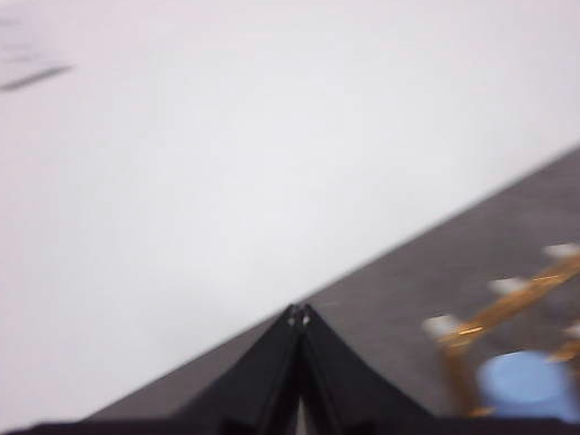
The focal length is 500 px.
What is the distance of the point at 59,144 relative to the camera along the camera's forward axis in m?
0.653

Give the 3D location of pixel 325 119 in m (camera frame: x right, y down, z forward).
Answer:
(0.057, -0.156, 0.804)

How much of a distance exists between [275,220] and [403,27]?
379 mm

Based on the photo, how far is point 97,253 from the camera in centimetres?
70.5

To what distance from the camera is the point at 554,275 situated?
1.488 ft

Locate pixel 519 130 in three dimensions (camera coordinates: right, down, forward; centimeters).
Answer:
(45.7, -17.3, 100.6)

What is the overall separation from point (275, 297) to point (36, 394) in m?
0.373

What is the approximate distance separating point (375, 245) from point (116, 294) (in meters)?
0.449

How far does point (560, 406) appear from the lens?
0.369 m

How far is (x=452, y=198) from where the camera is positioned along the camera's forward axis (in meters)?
0.973

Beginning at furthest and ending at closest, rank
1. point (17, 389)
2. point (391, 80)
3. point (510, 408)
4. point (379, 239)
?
point (379, 239)
point (391, 80)
point (17, 389)
point (510, 408)

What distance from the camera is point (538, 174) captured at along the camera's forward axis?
3.230 feet

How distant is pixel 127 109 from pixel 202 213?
17.8 cm

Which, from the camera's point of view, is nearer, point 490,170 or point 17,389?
point 17,389

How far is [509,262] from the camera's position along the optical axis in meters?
0.764

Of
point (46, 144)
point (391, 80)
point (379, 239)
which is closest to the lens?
point (46, 144)

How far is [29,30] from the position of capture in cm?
60.9

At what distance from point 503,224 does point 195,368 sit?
1.844 ft

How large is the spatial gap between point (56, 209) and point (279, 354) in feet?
2.121

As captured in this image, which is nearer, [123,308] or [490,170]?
[123,308]

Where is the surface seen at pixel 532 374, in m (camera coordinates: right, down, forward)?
(0.184, 0.119, 0.381)

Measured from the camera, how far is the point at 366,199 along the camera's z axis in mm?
881

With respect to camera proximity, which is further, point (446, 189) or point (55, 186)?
point (446, 189)
